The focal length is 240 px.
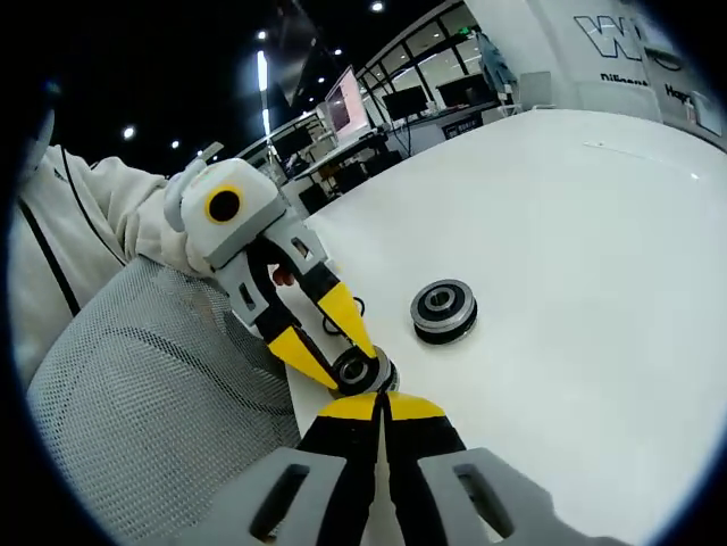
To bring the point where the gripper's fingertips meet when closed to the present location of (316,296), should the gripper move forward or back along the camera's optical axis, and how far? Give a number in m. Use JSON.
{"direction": "forward", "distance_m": 0.019}

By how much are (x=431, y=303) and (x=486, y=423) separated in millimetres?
81

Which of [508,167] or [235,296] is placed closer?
[235,296]

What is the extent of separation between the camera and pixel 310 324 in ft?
0.749

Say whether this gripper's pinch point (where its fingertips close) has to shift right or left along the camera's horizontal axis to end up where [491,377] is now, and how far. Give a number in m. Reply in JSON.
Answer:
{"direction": "right", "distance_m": 0.059}

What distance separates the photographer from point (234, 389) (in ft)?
0.577

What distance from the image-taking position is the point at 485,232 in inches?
8.29

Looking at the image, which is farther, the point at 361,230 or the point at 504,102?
the point at 504,102

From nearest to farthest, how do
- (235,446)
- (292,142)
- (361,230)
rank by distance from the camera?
1. (235,446)
2. (361,230)
3. (292,142)

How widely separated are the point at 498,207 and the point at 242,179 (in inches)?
9.63

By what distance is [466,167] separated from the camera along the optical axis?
1.233 feet

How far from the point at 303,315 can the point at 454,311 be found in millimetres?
165

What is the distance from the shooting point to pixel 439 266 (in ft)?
0.674

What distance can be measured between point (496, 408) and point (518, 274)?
0.327 feet

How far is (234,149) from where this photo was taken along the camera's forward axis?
402.1cm

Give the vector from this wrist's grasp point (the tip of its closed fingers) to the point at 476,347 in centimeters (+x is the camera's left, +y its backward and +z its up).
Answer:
(-5.6, -0.5, 2.2)

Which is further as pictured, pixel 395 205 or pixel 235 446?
pixel 395 205

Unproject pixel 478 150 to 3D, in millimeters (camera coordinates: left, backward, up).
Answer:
(-224, -432, 279)

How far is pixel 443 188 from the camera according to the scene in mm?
339

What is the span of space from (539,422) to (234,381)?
23.5 cm

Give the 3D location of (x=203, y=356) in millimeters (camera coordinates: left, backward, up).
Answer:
(155, -170, -69)

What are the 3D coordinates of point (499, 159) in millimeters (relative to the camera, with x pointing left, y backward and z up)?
(-218, -345, 211)

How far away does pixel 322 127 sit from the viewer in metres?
3.873

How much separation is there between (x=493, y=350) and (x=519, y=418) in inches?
1.75

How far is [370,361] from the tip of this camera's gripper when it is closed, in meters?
0.019

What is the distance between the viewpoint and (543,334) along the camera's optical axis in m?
0.112

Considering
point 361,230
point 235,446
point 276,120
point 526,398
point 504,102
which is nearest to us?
point 526,398
